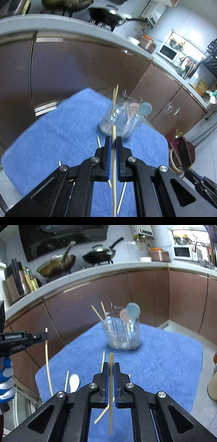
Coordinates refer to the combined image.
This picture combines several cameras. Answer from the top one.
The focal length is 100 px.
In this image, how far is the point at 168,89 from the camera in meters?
1.015

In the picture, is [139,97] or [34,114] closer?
[34,114]

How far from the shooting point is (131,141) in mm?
440

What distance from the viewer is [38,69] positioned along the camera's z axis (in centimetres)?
28.2

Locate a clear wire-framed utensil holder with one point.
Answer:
(121, 120)

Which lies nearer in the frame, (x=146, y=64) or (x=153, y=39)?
(x=146, y=64)

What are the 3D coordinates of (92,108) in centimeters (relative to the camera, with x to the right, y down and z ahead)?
(-7.7, 0.0, 49.0)

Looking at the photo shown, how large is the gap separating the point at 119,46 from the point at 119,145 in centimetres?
55.9

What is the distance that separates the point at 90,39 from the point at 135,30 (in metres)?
1.350

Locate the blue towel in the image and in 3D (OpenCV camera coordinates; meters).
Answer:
(61,136), at (-0.165, 0.098, 0.324)

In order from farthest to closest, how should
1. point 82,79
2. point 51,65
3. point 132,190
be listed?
point 82,79, point 51,65, point 132,190

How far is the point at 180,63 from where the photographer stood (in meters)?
1.171

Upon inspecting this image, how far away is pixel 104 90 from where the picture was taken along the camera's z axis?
0.774m

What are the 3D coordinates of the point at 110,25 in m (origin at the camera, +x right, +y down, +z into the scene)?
(0.006, -0.648, 0.601)

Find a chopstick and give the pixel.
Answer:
[114,160]

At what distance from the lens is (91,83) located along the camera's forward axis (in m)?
0.590

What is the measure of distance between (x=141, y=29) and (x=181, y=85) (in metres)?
1.131

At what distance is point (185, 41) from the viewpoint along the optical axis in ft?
3.457

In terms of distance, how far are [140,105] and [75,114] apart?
265 millimetres

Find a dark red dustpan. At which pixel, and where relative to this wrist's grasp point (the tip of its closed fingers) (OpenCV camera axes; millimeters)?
[181, 150], offset (717, 369, 631)

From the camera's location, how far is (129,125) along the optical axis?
0.389 metres
